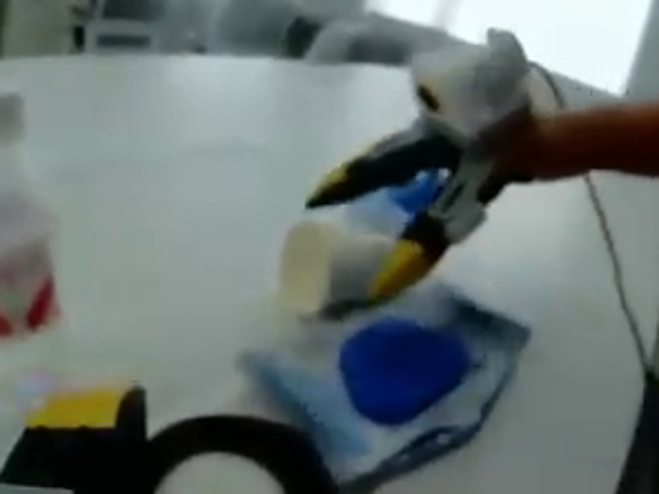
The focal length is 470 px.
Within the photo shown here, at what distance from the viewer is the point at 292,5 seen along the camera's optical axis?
2.597 metres

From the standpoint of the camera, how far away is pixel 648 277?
1.862 ft

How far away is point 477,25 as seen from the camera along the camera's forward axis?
2.437 meters

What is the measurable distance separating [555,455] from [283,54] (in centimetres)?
280.1

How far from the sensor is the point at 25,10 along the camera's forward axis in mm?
2209

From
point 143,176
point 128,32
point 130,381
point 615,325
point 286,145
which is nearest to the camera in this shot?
point 130,381

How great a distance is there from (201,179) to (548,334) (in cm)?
41.1

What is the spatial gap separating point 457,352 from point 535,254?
0.277 m

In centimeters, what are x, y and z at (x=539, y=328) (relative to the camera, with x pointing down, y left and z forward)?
(8.1, -19.7, 41.5)

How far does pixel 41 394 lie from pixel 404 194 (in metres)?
0.437

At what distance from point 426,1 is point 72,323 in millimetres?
2884

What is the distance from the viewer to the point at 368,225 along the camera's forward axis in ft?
1.746

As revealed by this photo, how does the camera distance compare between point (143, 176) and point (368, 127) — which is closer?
point (143, 176)

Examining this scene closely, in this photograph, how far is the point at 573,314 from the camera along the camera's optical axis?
446mm

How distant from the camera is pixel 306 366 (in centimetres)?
30.8

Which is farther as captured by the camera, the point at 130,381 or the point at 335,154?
the point at 335,154

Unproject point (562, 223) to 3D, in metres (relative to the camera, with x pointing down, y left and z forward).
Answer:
(-0.031, -0.361, 0.676)

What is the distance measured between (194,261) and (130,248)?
0.059 m

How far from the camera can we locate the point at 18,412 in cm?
22.0

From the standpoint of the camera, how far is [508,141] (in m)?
0.317

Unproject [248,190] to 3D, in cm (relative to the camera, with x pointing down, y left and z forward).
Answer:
(-6.4, 9.5, 54.1)

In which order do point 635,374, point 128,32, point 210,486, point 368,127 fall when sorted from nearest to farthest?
point 210,486 < point 635,374 < point 368,127 < point 128,32

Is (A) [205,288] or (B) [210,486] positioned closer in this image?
(B) [210,486]
